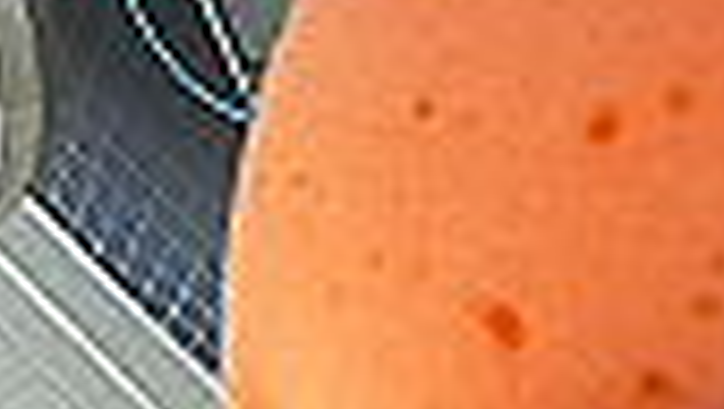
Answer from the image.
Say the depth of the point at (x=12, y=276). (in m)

It's about 1.030 metres away.

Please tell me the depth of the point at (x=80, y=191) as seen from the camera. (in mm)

1040 millimetres, roughly.

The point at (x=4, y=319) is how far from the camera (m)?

That's 0.983 metres.

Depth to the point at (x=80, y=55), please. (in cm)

The depth is 94.0 centimetres.

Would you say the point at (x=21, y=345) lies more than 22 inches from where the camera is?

Yep

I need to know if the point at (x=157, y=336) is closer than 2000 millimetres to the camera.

Yep

